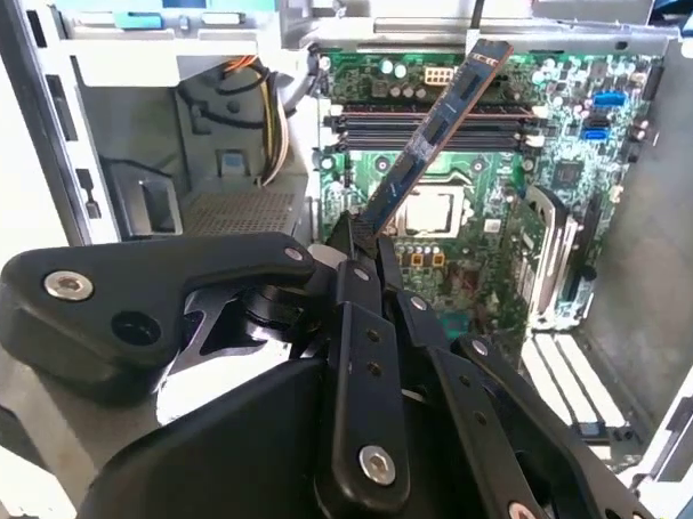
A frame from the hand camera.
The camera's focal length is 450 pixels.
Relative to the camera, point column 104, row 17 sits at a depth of 178 mm.
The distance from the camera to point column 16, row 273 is 64 mm.
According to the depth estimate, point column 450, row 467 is 74 mm from the camera.
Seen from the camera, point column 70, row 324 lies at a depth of 62 mm.
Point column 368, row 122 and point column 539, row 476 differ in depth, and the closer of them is point column 539, row 476.
